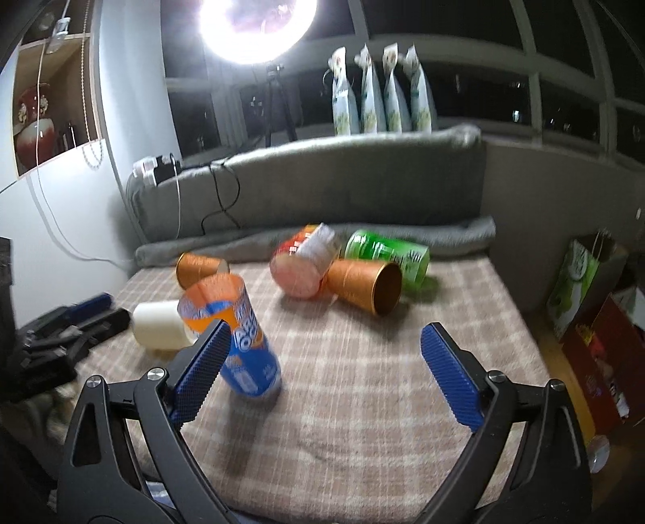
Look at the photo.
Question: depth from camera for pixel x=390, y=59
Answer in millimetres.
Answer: Around 427 mm.

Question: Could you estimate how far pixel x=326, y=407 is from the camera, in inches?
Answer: Around 8.4 in.

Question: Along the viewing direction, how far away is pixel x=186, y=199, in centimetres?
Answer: Around 49.6 cm.

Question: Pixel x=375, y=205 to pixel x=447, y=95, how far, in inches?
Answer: Around 37.0 in.

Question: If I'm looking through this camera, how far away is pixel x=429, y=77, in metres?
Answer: Around 0.860 m.

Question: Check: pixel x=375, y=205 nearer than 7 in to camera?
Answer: No.

